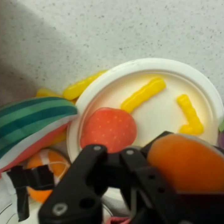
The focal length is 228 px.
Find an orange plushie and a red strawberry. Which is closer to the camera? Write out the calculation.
Orange plushie: at (191, 164), depth ≈ 11.3 cm
Red strawberry: at (110, 131), depth ≈ 21.1 cm
Compare the depths: 11.3 < 21.1
Closer to the camera: orange plushie
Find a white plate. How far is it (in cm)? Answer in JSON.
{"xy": [163, 114], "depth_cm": 25.8}
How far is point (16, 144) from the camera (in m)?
0.19
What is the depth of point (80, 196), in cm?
9.3
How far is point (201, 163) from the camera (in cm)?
11.4
